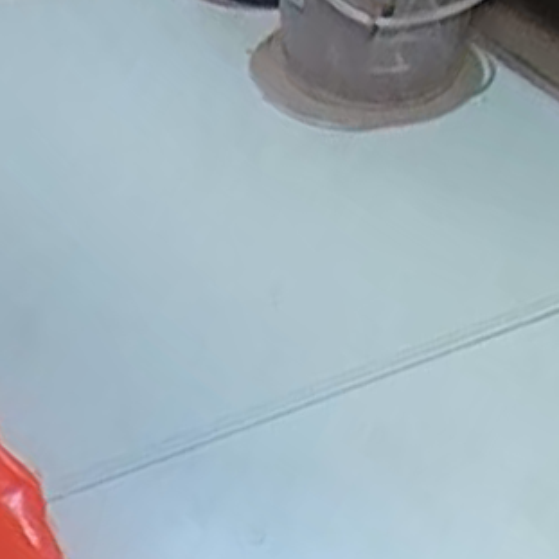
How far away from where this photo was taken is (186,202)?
1.364 meters

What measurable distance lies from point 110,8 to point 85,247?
1.012 ft

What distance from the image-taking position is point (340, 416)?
84.4 cm

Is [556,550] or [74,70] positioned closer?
[556,550]

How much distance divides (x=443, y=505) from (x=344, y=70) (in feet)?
1.874

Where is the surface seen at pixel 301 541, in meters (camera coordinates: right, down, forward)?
(0.015, 0.183, 0.740)

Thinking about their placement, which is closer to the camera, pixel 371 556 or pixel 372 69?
pixel 371 556

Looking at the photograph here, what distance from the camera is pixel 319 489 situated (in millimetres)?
778

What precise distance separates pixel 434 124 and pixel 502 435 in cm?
45.4

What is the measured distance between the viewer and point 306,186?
1279 mm

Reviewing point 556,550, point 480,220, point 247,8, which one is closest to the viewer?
point 556,550

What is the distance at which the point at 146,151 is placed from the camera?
1389mm

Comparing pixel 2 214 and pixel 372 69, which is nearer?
pixel 372 69

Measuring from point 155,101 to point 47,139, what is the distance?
0.521ft

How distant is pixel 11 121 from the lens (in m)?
1.436

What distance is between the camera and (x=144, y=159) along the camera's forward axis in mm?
1389

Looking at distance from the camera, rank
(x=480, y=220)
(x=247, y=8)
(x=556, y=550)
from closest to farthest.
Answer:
(x=556, y=550), (x=480, y=220), (x=247, y=8)

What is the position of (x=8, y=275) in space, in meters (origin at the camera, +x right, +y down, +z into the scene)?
(-0.358, -0.005, 1.414)

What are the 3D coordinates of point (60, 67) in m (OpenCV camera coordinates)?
(-0.288, -0.277, 1.424)

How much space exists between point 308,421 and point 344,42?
472 mm

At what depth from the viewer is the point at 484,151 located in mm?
1125

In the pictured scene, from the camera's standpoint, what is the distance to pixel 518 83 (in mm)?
1234

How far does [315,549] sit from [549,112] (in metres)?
0.603
